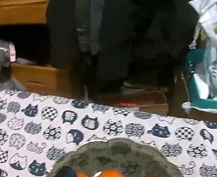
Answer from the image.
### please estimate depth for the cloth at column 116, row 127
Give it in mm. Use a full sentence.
The depth of the cloth at column 116, row 127 is 427mm.

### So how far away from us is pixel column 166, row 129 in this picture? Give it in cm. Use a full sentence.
In camera coordinates, pixel column 166, row 129 has a depth of 41.0cm.

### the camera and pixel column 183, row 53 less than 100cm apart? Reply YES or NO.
YES.

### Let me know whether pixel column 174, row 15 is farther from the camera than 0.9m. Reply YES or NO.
NO.

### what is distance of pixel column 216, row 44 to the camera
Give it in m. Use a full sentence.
The estimated depth of pixel column 216, row 44 from the camera is 0.515m.

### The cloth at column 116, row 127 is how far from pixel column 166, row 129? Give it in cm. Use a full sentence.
The vector from pixel column 166, row 129 to the cloth at column 116, row 127 has a length of 10.7cm.

